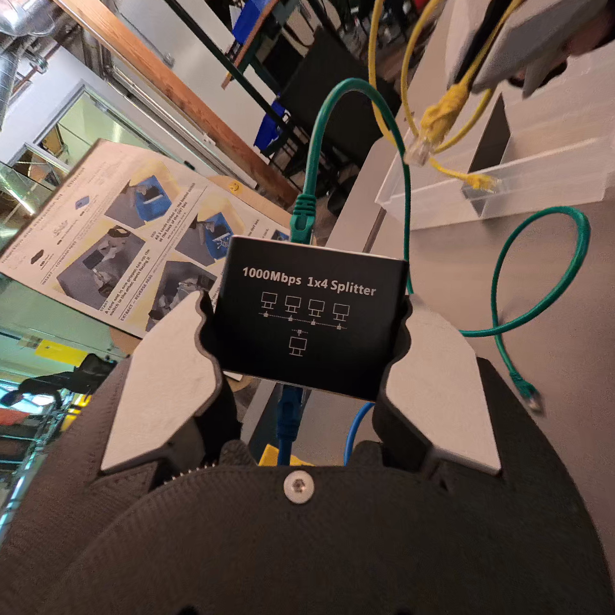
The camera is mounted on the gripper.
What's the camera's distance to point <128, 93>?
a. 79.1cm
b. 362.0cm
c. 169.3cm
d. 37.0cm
b
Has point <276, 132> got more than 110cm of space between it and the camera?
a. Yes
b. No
a
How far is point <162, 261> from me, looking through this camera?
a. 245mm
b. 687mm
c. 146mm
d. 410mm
d
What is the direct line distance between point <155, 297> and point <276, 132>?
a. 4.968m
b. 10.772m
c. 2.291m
c
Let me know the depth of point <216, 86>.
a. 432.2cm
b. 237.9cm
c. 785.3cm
a
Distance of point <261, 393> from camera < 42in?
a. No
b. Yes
b
